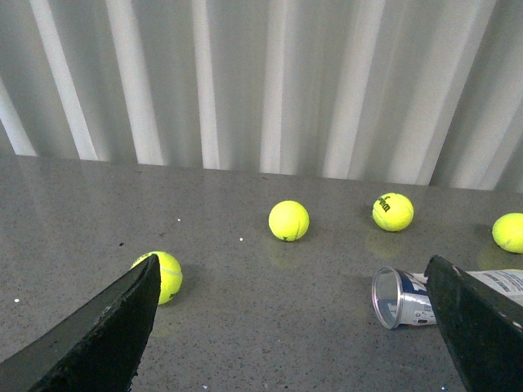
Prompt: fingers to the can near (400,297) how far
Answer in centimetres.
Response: 33.1 cm

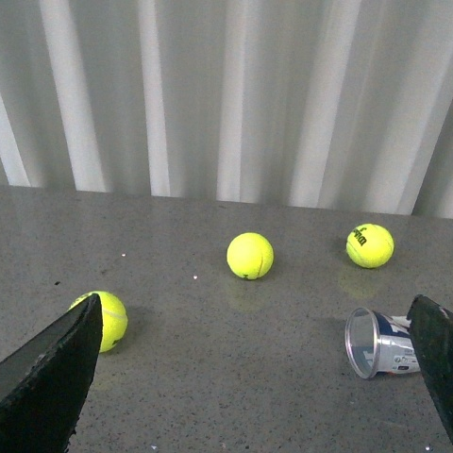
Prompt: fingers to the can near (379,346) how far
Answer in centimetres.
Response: 33.3 cm

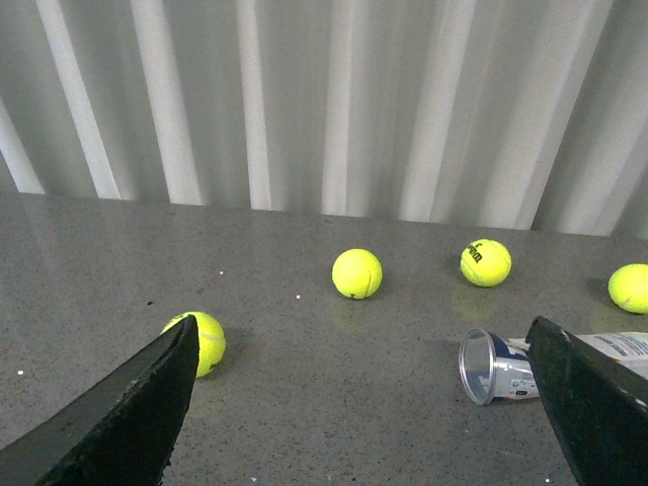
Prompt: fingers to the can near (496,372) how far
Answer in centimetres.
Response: 33.2 cm

